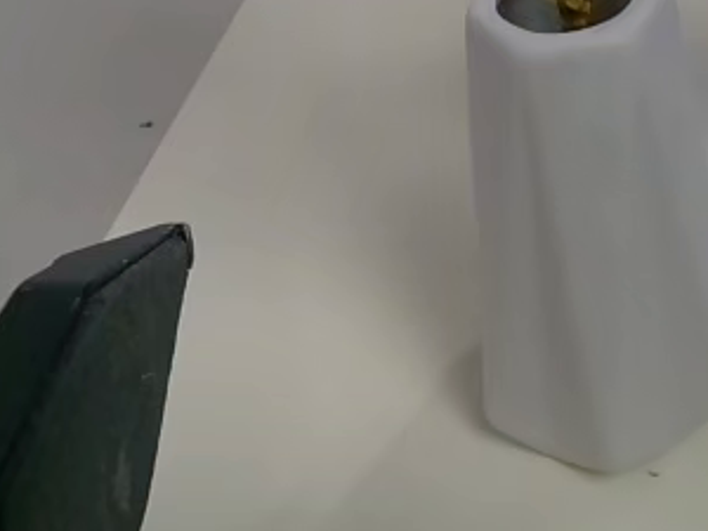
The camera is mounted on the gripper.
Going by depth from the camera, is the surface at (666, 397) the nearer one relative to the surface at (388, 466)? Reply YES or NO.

YES

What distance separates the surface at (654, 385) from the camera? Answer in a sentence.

The distance between the lens and the surface at (654, 385) is 25.2cm.

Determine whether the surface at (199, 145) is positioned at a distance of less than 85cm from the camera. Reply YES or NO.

YES

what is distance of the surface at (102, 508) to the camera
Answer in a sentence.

The surface at (102, 508) sits 7.8cm from the camera.

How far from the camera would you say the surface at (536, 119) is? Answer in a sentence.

As far as I can tell, the surface at (536, 119) is 19.5cm from the camera.

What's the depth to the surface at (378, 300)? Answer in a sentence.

As far as I can tell, the surface at (378, 300) is 34.5cm from the camera.

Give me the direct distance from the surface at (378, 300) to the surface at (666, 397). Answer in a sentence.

distance from the surface at (378, 300) to the surface at (666, 397) is roughly 12.0cm

